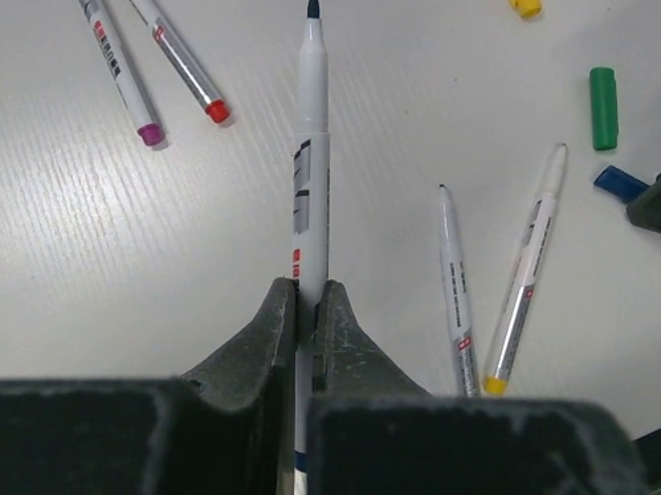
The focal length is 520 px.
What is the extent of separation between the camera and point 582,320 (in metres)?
0.257

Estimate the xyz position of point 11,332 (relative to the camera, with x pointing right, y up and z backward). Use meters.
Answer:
(-0.150, -0.040, -0.245)

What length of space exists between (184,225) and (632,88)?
0.242 metres

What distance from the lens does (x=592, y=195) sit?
262 millimetres

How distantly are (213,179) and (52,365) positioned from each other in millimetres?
116

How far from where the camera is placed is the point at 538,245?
25.1 cm

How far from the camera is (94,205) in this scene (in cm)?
25.1

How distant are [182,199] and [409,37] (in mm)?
142

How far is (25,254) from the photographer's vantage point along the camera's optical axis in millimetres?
248

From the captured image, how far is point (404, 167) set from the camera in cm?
25.9

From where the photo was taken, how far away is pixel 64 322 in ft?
0.808

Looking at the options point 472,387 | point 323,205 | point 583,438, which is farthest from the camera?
point 472,387

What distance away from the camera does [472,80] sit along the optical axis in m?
0.264

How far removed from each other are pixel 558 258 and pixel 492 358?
6.1 cm

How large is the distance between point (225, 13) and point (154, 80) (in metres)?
0.050

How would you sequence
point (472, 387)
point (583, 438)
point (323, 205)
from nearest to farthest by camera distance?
point (583, 438), point (323, 205), point (472, 387)

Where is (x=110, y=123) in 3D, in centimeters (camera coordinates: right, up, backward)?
(-10.9, 6.1, -25.5)

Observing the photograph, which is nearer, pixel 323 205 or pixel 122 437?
pixel 122 437

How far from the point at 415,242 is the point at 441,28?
11.3 cm

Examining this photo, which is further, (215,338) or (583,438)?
(215,338)

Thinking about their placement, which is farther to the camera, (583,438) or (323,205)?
(323,205)

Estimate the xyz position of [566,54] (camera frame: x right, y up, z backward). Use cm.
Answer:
(12.4, 10.2, -26.7)

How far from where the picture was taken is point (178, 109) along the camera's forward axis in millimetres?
257
